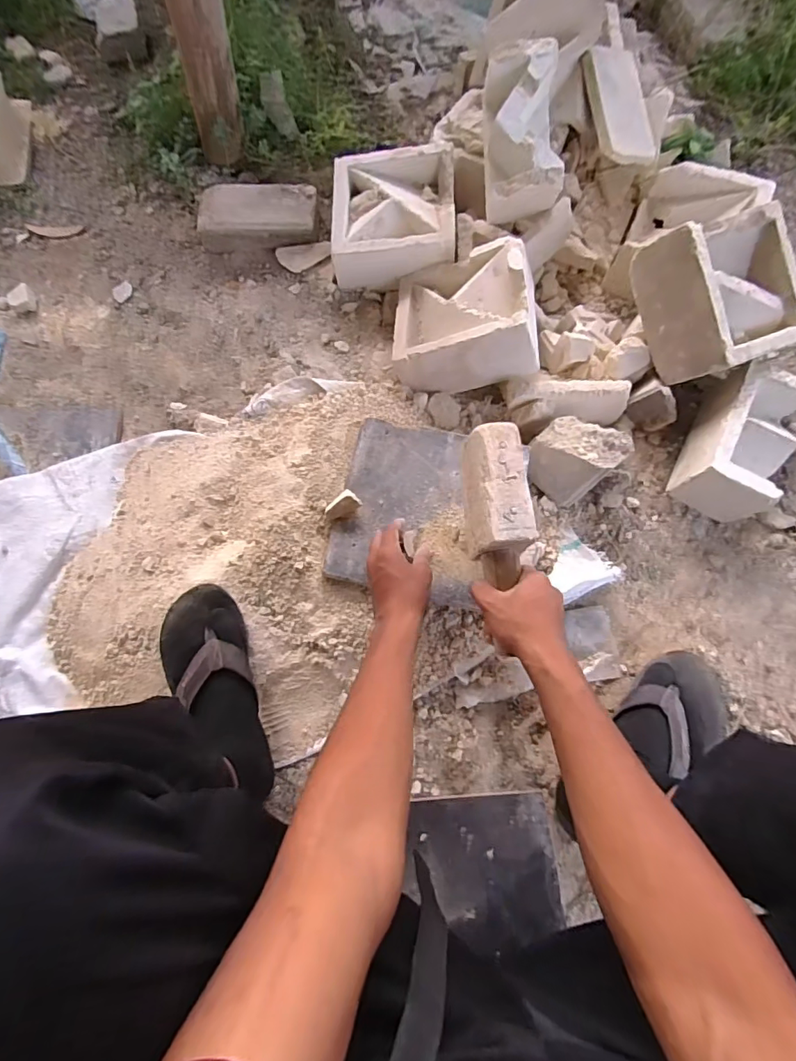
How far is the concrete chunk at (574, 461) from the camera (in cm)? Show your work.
Edge pixels: (551, 500), (626, 431)
Actual size ≈ 14.9 cm
Size in pixels = sqrt((626 - 551)^2 + (500 - 431)^2) = 102 px
Focal length ≈ 490 px
Distance from the camera = focal length * actual size / size in pixels = 490 * 14.9 / 102 = 71.6 cm
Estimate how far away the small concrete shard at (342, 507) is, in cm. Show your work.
Edge pixels: (327, 521), (356, 495)
Actual size ≈ 5.2 cm
Size in pixels = sqrt((356 - 327)^2 + (521 - 495)^2) = 39 px
Distance from the camera = focal length * actual size / size in pixels = 490 * 5.2 / 39 = 65.3 cm
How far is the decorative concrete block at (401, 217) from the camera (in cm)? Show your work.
Edge pixels: (392, 149), (392, 287)
Actual size ≈ 24.1 cm
Size in pixels = 287 - 149 = 138 px
Distance from the camera = focal length * actual size / size in pixels = 490 * 24.1 / 138 = 85.6 cm
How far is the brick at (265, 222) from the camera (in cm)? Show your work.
Edge pixels: (197, 217), (319, 217)
Actual size ≈ 22.7 cm
Size in pixels = 319 - 197 = 122 px
Distance from the camera = focal length * actual size / size in pixels = 490 * 22.7 / 122 = 91.2 cm
